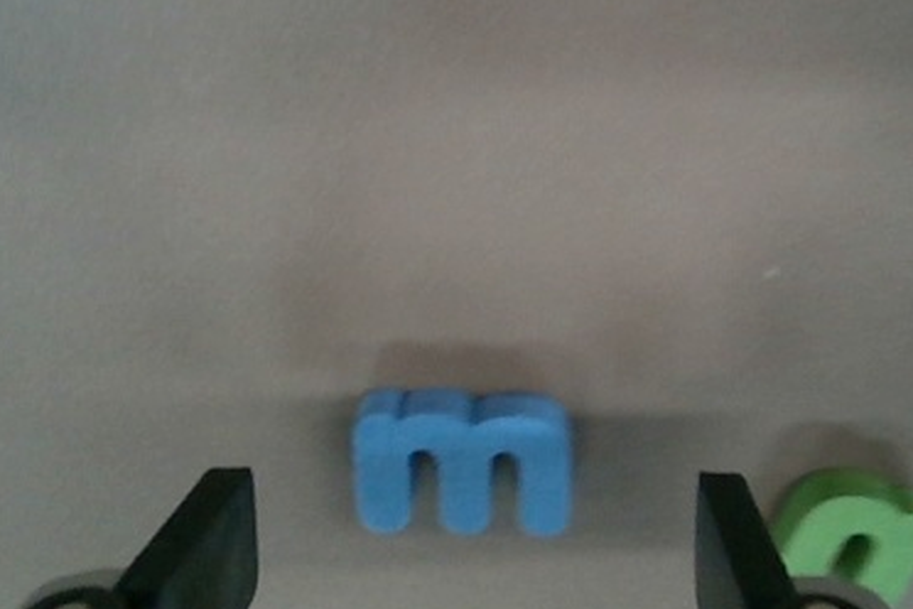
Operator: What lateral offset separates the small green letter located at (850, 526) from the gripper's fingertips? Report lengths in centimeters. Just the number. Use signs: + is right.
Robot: 6.4
